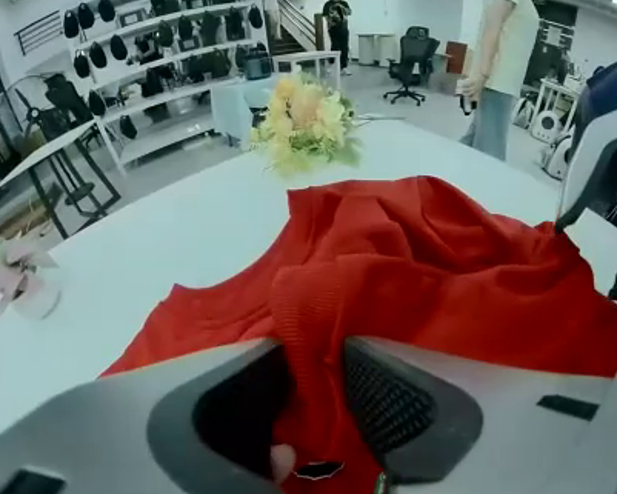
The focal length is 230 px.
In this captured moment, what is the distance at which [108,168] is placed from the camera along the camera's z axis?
234.5 cm

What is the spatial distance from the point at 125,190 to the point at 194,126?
42.23 inches

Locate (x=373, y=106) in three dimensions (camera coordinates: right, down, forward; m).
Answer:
(0.927, -2.005, 2.888)

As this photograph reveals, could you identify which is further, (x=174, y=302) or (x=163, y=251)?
(x=163, y=251)

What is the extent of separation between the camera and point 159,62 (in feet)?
5.396

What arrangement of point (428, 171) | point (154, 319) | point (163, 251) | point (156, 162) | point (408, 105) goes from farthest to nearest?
point (408, 105), point (156, 162), point (428, 171), point (163, 251), point (154, 319)

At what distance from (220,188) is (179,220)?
74 millimetres

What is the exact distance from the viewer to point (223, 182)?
32.1 cm

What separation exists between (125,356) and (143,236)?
0.159 metres

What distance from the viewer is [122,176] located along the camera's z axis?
2.155m

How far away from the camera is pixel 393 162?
1.048 ft

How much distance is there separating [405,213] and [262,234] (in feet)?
0.485

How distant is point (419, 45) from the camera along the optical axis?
218.5 centimetres

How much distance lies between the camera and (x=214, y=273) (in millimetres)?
221

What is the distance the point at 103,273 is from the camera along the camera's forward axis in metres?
0.225

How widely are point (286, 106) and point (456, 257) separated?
0.318 m

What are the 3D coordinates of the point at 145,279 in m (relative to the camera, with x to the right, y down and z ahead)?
(-0.173, 0.037, 0.220)

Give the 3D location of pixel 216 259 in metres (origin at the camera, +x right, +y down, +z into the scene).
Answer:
(-0.095, 0.014, 0.232)

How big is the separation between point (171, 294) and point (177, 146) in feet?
9.809

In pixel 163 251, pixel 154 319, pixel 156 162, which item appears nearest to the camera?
pixel 154 319

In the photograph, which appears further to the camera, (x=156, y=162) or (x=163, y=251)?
(x=156, y=162)

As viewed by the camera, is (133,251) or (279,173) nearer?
(133,251)

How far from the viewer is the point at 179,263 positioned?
231mm
